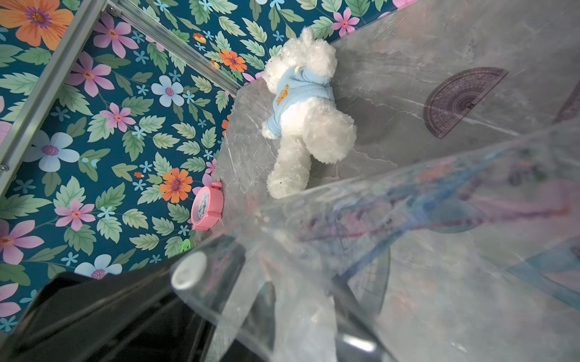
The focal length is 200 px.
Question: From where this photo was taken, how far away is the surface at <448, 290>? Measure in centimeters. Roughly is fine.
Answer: 22

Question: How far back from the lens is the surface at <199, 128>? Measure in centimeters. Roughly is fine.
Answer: 71

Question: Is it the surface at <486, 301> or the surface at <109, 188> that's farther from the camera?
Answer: surface at <109, 188>

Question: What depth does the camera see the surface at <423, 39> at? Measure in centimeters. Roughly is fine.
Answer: 33

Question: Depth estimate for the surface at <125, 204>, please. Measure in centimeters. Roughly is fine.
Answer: 57

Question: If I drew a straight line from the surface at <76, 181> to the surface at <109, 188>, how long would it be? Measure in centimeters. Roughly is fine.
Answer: 6

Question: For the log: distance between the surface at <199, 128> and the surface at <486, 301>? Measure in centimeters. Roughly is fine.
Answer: 79

